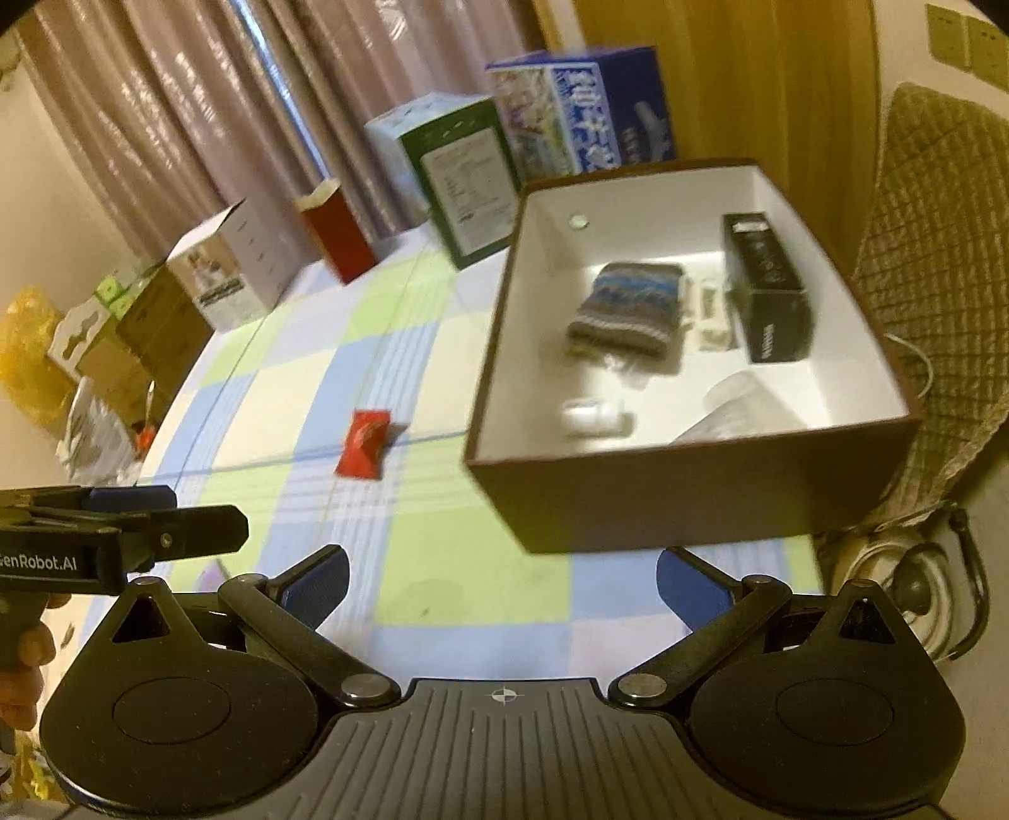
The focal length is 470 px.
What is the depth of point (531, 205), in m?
0.438
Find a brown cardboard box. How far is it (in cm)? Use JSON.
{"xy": [639, 491], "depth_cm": 23.6}
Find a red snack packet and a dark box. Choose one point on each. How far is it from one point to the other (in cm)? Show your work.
Red snack packet: at (369, 425), depth ≈ 41.7 cm
Dark box: at (769, 294), depth ≈ 29.7 cm
Gap in the image plane ≈ 32.9 cm
Depth gap = 41.7 − 29.7 = 12.0 cm
Total distance = √(gap in the image plane² + depth gap²) = √(32.9² + 12.0²) = 35.0 cm
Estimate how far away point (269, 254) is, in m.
0.711
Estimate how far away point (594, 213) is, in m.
0.446
